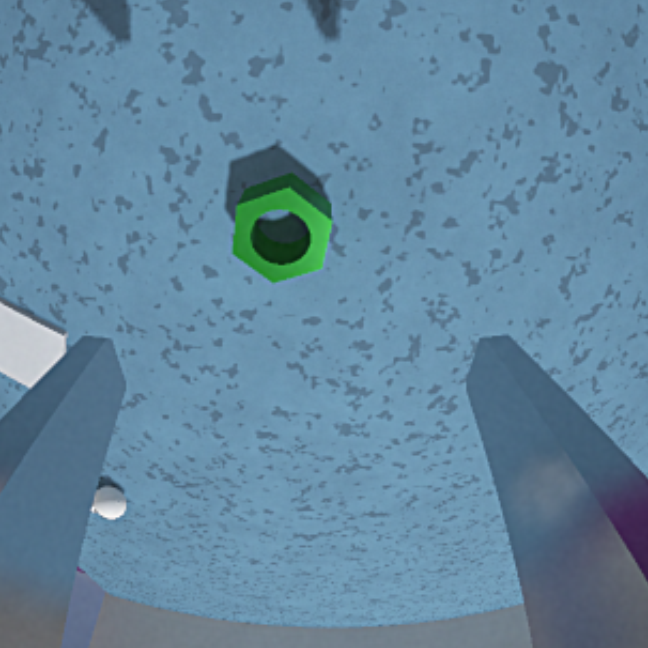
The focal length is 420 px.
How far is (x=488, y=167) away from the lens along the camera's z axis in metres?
0.17

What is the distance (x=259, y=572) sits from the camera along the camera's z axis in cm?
46.7

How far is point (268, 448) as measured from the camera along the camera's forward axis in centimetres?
28.8

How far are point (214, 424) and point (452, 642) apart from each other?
2.628 ft

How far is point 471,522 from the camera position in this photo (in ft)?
1.26

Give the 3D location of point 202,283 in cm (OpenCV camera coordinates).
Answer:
(-6.1, -1.9, 20.3)

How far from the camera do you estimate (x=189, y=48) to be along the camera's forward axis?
0.13 meters

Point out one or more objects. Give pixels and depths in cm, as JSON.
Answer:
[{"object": "bulb", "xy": [110, 503], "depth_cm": 32.4}, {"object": "tile", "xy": [16, 338], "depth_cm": 23.0}, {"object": "nut", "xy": [272, 251], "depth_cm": 18.1}]

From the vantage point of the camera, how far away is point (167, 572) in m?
0.50

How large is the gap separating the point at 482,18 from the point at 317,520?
38.9 cm

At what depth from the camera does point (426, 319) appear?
218mm

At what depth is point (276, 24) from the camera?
130 mm

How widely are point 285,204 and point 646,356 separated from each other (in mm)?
287

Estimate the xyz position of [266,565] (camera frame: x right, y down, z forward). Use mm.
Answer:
(-61, 296, 449)
